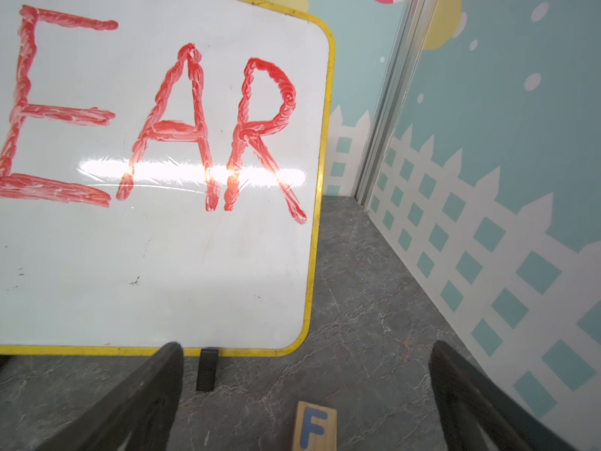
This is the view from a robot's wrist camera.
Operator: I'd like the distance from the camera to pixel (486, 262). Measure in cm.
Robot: 29.1 centimetres
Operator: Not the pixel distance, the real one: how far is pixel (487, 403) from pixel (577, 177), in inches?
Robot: 10.1 inches
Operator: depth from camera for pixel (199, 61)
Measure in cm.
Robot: 21.2 centimetres
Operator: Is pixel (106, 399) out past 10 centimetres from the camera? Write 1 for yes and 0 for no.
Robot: 0
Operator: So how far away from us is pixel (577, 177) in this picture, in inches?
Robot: 8.4 inches
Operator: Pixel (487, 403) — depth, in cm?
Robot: 6.3 centimetres
